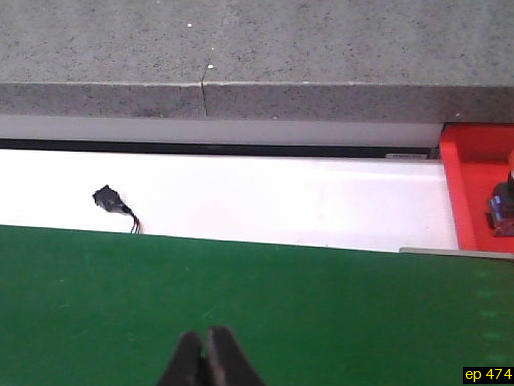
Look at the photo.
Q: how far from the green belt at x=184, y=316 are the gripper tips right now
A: 0.230 meters
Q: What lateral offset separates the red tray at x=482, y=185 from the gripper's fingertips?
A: 0.254 meters right
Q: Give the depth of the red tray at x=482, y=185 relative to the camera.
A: 0.472 meters
